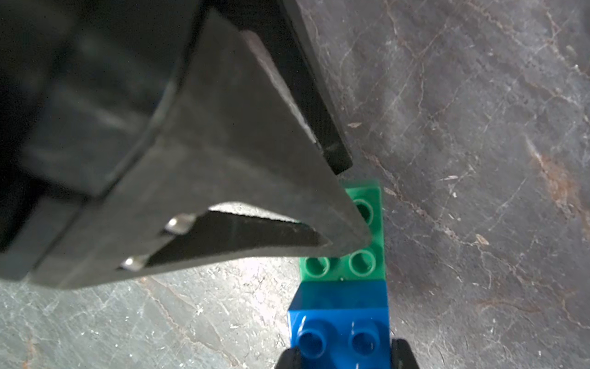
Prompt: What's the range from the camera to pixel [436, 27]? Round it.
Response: 13cm

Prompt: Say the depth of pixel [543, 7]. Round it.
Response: 11cm

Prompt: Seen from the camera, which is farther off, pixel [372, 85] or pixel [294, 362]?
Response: pixel [372, 85]

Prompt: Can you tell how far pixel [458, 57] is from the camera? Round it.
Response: 13cm

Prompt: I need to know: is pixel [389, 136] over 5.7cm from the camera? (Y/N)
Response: Y

